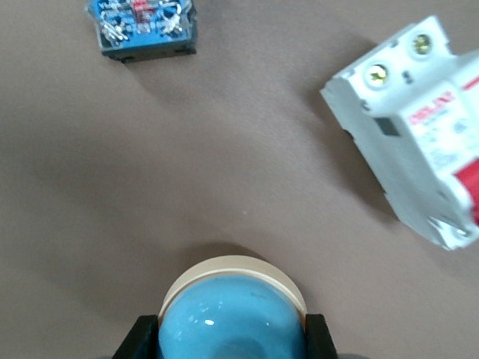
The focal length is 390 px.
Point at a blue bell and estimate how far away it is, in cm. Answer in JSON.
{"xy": [230, 346], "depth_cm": 12.9}
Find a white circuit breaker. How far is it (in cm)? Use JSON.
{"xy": [450, 170], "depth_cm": 11.2}
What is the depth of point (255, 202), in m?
0.176
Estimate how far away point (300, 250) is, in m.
0.181
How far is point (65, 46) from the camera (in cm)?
15.9
